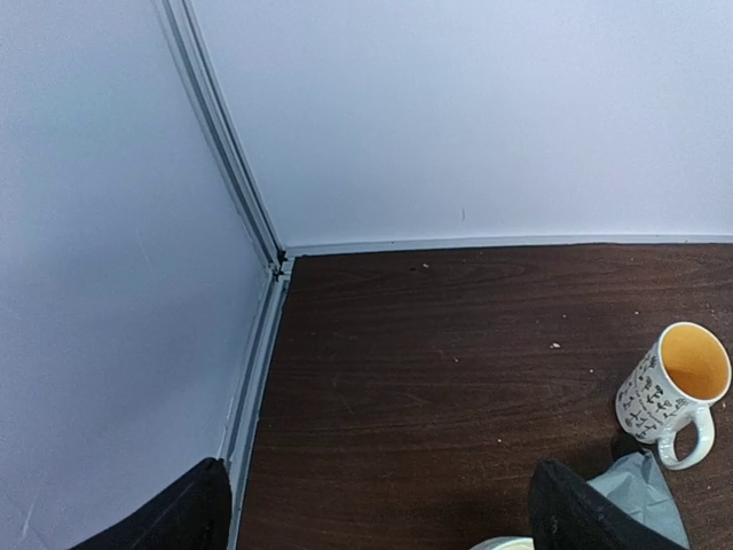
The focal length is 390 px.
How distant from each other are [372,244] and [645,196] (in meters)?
0.440

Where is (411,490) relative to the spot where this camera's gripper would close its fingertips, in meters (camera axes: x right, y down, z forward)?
(0.034, 0.155, 0.260)

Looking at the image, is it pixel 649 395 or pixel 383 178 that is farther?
pixel 383 178

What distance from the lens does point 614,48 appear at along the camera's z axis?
0.341 meters

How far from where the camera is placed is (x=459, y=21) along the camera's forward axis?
1.149 ft

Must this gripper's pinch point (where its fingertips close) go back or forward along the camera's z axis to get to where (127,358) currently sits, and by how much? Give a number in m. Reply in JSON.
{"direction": "forward", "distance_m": 0.194}

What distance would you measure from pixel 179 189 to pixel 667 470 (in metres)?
0.624

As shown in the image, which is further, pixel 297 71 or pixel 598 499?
pixel 297 71

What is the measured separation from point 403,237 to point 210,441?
39.9cm

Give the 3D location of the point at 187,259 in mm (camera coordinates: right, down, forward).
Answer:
(-212, -30, 395)

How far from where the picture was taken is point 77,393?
0.223 meters

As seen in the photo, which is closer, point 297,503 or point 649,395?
point 649,395

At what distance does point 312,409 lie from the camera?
429 mm

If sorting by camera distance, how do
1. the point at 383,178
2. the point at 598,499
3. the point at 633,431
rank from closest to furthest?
1. the point at 598,499
2. the point at 633,431
3. the point at 383,178

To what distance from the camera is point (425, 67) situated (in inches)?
15.58

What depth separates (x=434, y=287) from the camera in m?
0.524

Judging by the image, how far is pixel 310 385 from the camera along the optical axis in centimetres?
45.0

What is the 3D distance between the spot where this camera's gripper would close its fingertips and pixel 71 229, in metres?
0.288

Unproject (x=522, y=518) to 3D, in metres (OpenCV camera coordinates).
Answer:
(0.145, 0.230, 0.316)

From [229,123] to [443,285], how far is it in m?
0.365

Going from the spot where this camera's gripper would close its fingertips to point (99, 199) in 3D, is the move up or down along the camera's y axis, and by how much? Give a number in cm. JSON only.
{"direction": "up", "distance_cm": 12.5}

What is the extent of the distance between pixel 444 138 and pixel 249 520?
509mm

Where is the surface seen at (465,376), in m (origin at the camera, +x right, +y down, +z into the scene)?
(0.103, 0.104, 0.431)

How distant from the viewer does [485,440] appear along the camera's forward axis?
0.377 metres

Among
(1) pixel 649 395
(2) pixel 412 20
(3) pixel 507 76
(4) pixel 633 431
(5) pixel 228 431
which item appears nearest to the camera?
(1) pixel 649 395

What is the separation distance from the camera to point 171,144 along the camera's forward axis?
1.184 ft
